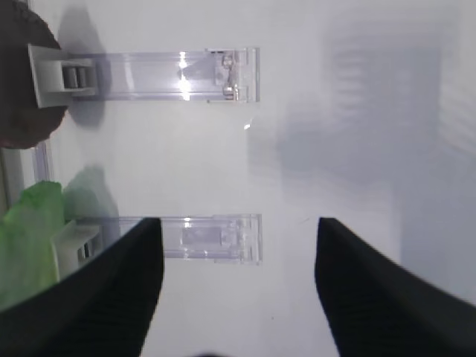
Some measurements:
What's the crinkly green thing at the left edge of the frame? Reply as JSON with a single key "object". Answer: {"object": "leafy green item, looks like lettuce"}
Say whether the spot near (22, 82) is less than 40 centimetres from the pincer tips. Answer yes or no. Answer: Yes.
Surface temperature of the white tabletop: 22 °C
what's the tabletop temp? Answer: 22 °C
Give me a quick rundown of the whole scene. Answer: Two clear plastic strips with white end pieces lie parallel on a pale, slightly reflective surface. A dark brown item and a leafy green item are partly visible along the left edge. Two dark gripper fingers come in from the bottom of the frame.
